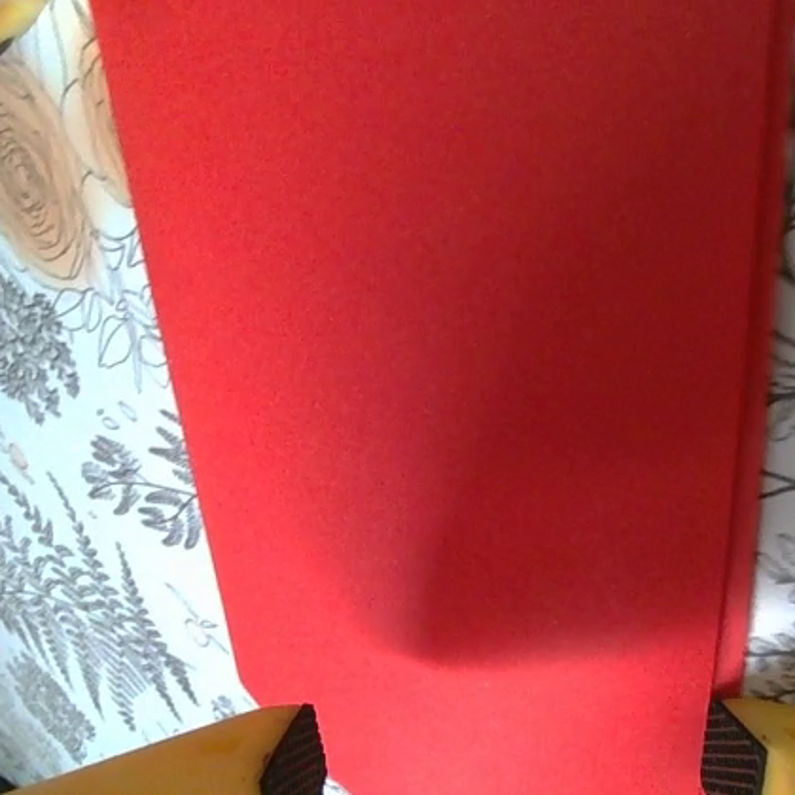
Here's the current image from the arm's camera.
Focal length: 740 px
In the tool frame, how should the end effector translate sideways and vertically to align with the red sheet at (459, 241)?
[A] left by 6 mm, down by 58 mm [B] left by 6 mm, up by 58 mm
[B]
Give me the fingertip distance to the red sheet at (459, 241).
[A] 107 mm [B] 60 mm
[B]
